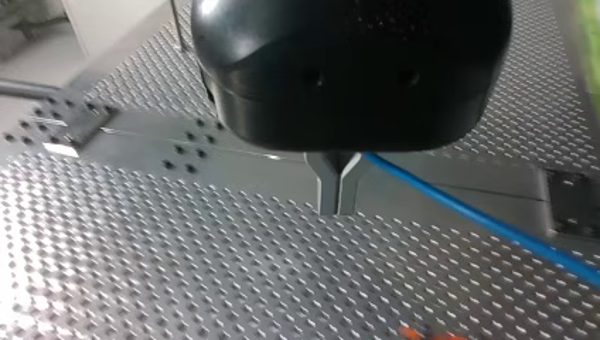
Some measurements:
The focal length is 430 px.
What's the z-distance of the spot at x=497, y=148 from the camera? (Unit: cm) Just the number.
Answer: 54.9
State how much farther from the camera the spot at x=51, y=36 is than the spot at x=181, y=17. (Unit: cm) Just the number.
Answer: 142.3
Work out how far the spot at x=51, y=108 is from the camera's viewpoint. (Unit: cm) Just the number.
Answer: 63.4
